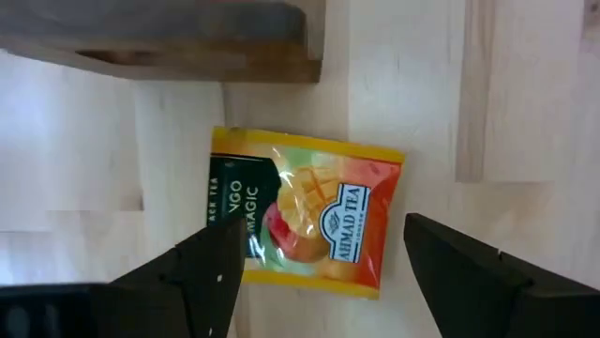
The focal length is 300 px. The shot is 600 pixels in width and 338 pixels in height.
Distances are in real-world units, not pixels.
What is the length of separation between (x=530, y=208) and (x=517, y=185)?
0.041ft

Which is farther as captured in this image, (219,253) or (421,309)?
(421,309)

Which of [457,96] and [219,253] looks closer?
[219,253]

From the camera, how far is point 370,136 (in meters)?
0.126

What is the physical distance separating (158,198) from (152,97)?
4.2cm

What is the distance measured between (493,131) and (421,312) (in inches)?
3.33

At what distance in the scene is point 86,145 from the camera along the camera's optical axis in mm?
126

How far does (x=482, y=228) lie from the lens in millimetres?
131

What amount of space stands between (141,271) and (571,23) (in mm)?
168

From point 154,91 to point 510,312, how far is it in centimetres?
13.4

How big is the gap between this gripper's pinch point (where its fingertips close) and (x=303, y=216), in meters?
0.017

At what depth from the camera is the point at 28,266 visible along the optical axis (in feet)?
0.450

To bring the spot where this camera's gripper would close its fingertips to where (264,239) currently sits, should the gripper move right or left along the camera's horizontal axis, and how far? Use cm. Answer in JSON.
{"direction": "left", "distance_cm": 2.6}

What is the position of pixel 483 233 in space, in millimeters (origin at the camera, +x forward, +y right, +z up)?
(132, 79, -27)

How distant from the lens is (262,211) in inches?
4.89

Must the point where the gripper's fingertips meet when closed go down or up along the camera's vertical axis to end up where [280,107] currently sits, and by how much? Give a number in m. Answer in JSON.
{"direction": "up", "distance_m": 0.045}

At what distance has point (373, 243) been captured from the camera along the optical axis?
0.125 m

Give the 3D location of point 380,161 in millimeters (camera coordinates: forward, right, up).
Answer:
(121, 31, 4)

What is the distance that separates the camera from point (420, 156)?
127 mm

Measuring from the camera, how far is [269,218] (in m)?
0.125

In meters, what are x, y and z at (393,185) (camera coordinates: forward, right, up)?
(0.122, 0.036, -0.005)

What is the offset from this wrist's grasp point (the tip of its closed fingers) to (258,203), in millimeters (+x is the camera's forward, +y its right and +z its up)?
(14, -28, 6)

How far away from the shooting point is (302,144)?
121 mm

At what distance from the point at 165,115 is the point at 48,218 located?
0.072m

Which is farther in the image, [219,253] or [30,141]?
[30,141]
